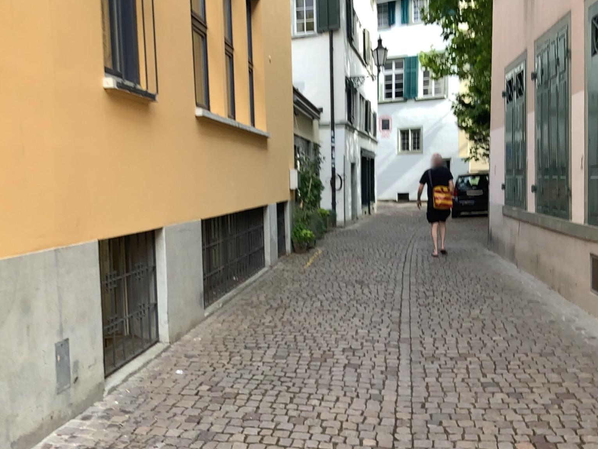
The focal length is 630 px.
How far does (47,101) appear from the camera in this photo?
3544 mm

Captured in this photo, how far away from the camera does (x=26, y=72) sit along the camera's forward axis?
11.0 ft

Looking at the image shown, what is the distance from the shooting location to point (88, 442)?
133 inches

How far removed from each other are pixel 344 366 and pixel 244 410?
3.69 ft

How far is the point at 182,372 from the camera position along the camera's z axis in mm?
4650

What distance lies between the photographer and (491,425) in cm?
360

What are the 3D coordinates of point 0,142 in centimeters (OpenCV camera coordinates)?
(-149, -41, 314)

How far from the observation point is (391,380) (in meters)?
4.43

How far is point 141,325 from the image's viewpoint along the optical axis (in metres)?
4.88

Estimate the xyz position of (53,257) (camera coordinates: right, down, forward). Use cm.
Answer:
(-140, 19, 358)

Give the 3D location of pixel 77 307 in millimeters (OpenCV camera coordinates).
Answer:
(-1355, 507, 3819)

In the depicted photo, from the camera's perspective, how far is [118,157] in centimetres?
443

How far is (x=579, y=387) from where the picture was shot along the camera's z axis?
4.12 metres

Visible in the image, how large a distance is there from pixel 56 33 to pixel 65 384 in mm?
2042
